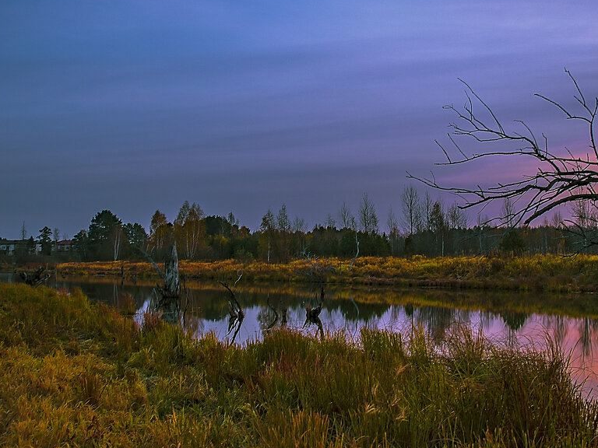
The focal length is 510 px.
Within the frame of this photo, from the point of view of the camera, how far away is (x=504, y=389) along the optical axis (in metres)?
3.90

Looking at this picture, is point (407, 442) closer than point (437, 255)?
Yes

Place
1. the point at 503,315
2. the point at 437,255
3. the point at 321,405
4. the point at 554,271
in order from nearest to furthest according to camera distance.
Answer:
the point at 321,405, the point at 503,315, the point at 554,271, the point at 437,255

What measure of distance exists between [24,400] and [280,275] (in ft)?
133

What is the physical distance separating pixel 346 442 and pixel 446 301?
22.9m

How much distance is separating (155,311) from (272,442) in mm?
16312

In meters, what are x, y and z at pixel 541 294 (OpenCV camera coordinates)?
(13.80, 4.01, 28.25)

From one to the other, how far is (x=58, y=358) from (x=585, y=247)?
23.9 feet

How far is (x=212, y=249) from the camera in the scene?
232ft

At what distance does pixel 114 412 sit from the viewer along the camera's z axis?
17.3 feet

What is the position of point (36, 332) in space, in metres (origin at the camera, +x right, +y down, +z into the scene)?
(-4.37, 1.81, 8.80)

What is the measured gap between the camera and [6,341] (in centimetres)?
795

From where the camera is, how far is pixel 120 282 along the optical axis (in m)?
44.0

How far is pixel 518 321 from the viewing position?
56.4 ft

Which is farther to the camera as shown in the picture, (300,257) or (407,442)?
(300,257)

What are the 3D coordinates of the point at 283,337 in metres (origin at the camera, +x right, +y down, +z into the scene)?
(-0.24, 1.89, 8.52)

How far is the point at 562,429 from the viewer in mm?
3216

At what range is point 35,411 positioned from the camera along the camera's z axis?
15.8ft

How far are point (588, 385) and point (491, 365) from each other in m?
3.89

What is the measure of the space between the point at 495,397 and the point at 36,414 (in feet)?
13.2

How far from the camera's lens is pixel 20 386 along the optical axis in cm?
554

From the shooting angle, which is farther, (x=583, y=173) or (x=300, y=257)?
(x=300, y=257)

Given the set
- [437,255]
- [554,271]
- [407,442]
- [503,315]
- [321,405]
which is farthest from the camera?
[437,255]
